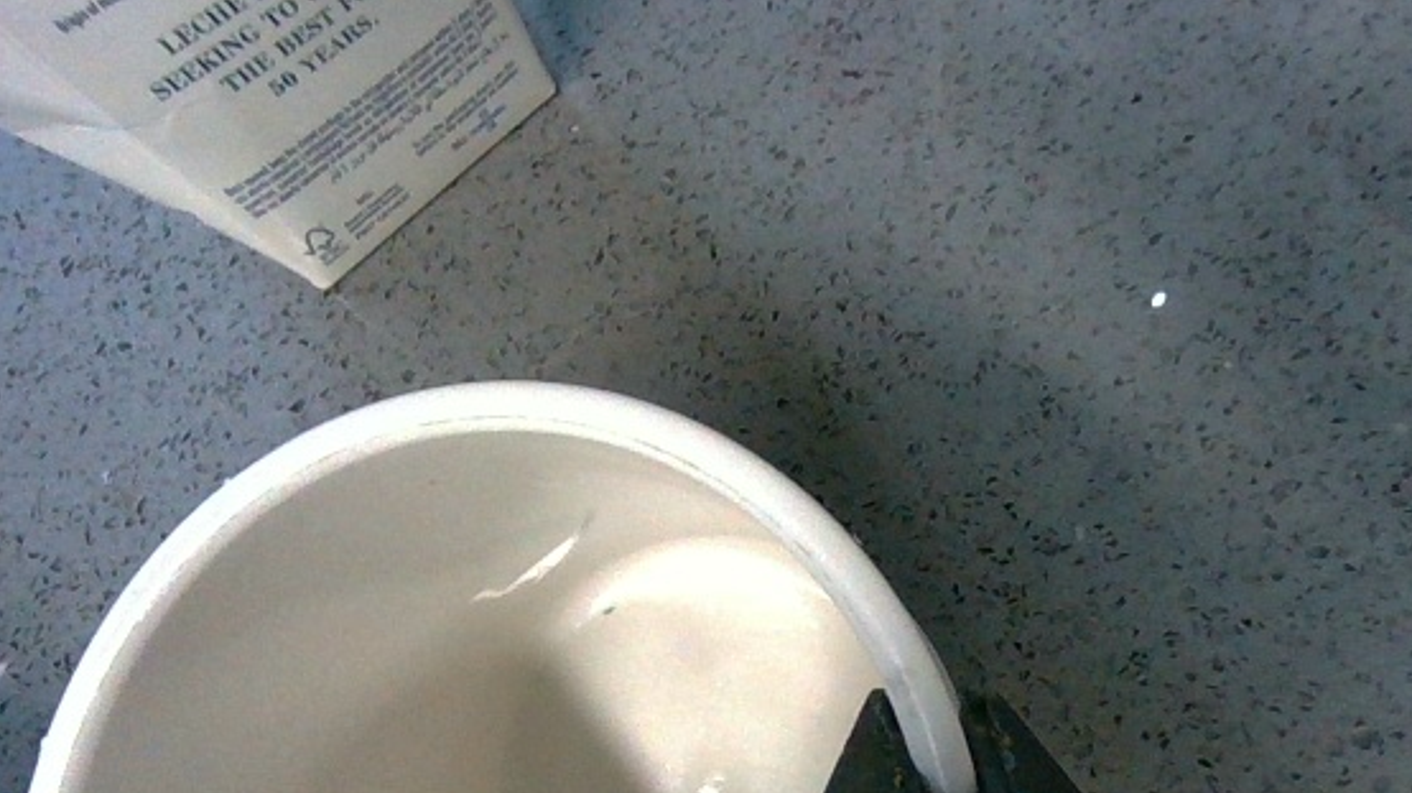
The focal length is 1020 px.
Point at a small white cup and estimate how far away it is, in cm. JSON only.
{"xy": [432, 778], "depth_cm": 14.2}
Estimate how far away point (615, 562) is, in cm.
14.9
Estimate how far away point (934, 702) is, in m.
0.088
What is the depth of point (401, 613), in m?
0.129
